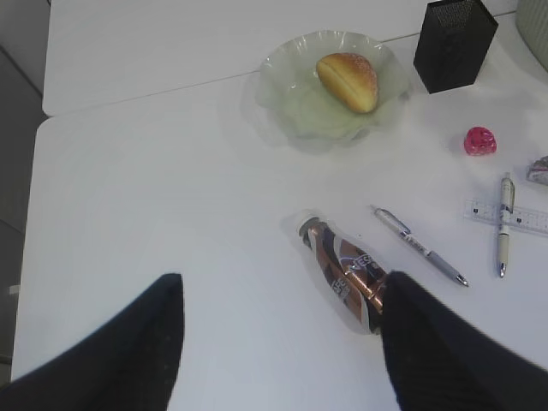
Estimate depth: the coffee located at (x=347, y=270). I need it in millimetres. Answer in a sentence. The depth of the coffee located at (x=347, y=270) is 462 mm.
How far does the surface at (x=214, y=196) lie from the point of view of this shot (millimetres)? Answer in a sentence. The surface at (x=214, y=196) sits 592 mm from the camera.
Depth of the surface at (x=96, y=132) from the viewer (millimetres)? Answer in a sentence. The surface at (x=96, y=132) has a depth from the camera of 678 mm.
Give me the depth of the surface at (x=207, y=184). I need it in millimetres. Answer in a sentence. Measured from the camera, the surface at (x=207, y=184) is 603 mm away.
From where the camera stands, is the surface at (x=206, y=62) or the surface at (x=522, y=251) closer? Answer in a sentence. Of the surface at (x=206, y=62) and the surface at (x=522, y=251), the shallower in depth is the surface at (x=522, y=251).
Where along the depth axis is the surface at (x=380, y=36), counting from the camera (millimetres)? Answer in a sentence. From where the picture was taken, the surface at (x=380, y=36) is about 722 mm away.
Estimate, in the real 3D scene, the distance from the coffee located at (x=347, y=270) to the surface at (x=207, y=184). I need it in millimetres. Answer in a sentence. The surface at (x=207, y=184) lies at a distance from the coffee located at (x=347, y=270) of about 245 mm.
